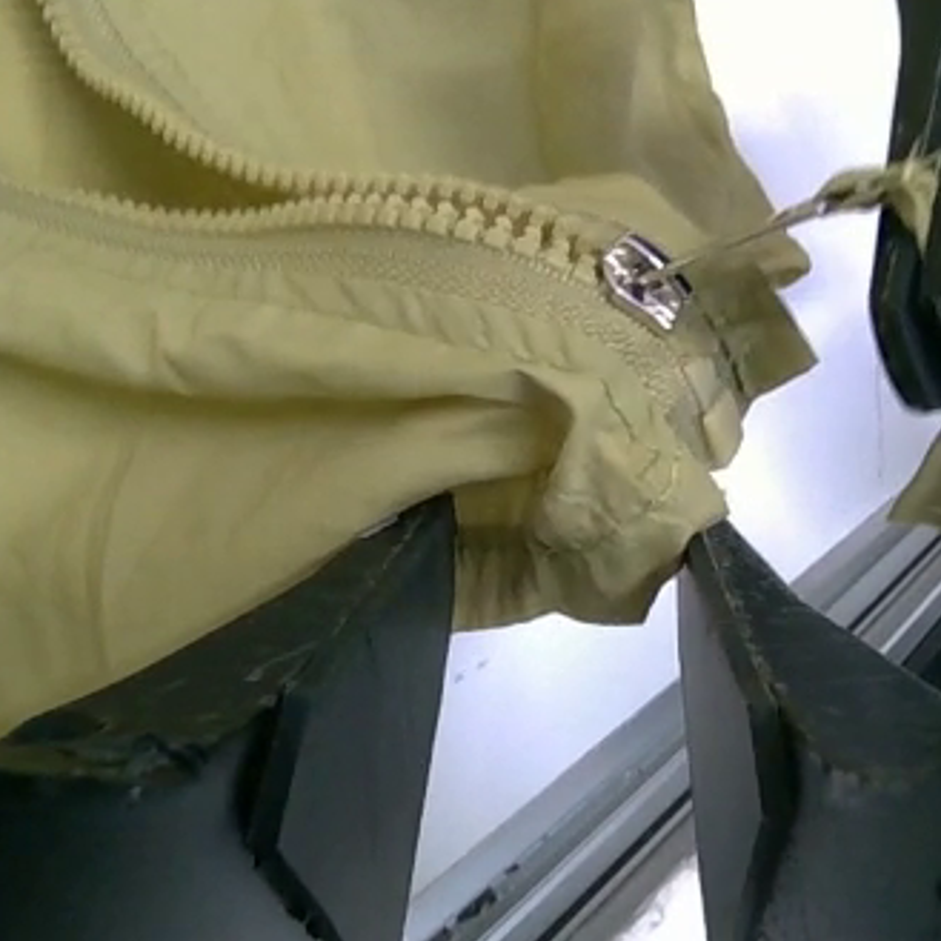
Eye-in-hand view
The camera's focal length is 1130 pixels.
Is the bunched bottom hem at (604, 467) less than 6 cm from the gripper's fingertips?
yes
